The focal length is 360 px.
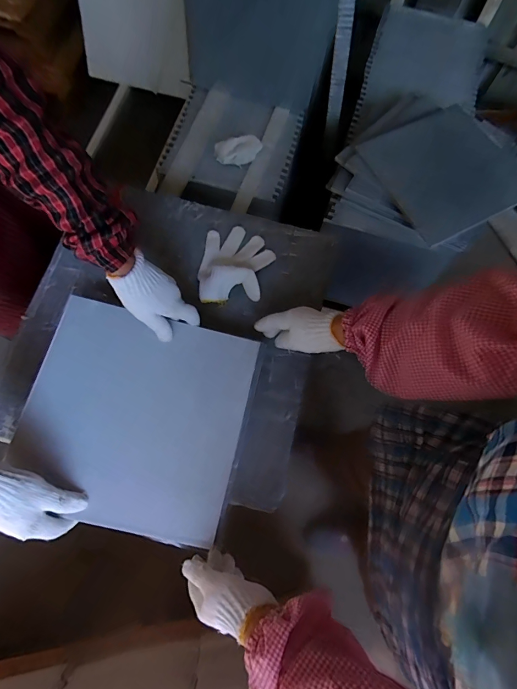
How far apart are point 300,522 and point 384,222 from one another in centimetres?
88.0

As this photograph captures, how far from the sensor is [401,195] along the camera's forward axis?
868 millimetres

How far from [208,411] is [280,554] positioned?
738mm

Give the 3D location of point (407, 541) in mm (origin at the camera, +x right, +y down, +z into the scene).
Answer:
(198, 262, 483)

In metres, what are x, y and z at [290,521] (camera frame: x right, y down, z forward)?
(0.095, 0.533, 1.097)

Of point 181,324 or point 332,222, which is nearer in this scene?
point 181,324

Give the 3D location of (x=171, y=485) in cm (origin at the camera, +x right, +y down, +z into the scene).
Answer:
(-12.8, 20.7, 53.5)

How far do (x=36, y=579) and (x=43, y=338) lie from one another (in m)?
1.094

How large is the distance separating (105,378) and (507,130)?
6.699ft

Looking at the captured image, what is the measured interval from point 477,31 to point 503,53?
53.6 centimetres

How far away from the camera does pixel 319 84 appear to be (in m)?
0.963

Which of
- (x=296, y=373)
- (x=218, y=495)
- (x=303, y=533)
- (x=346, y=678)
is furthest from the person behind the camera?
(x=303, y=533)

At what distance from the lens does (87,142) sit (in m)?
1.679

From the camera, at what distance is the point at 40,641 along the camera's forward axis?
1180mm

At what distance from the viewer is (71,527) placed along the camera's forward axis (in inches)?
19.01

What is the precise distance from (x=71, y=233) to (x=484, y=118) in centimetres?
189.4

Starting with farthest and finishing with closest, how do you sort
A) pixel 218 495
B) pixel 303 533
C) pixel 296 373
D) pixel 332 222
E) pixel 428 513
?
pixel 303 533 > pixel 332 222 > pixel 296 373 > pixel 218 495 > pixel 428 513

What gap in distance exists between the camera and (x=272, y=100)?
3.340 ft

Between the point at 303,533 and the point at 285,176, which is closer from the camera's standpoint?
the point at 285,176

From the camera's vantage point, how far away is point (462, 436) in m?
0.535

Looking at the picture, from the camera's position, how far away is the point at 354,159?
88.4 centimetres

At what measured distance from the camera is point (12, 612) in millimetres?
1179
